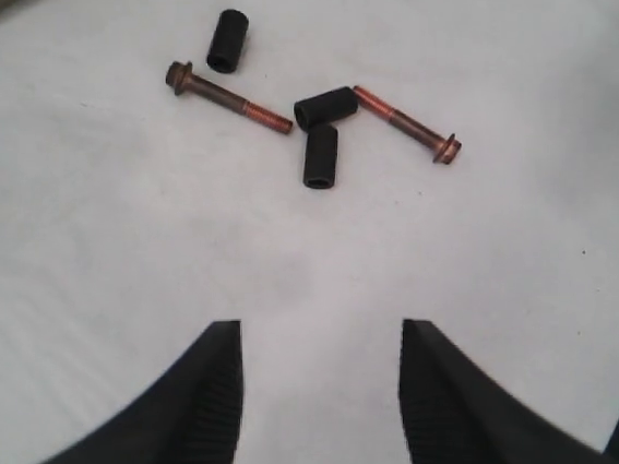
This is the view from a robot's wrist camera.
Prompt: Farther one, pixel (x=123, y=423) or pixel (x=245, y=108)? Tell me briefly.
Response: Ranking pixel (x=123, y=423) and pixel (x=245, y=108) by depth, the farther comes out as pixel (x=245, y=108).

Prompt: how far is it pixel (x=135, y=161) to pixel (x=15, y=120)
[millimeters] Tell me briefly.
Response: A string stretched from pixel (x=135, y=161) to pixel (x=15, y=120) would measure 62 millimetres.

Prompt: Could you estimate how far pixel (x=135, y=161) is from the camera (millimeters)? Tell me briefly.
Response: The camera sees pixel (x=135, y=161) at a depth of 285 millimetres.

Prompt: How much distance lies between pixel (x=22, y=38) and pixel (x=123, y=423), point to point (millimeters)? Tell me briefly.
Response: Between pixel (x=22, y=38) and pixel (x=123, y=423), the distance is 281 millimetres.

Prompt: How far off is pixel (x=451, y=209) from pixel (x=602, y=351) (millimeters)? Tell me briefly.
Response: In the real scene, pixel (x=602, y=351) and pixel (x=451, y=209) are separated by 116 millimetres, point to point.

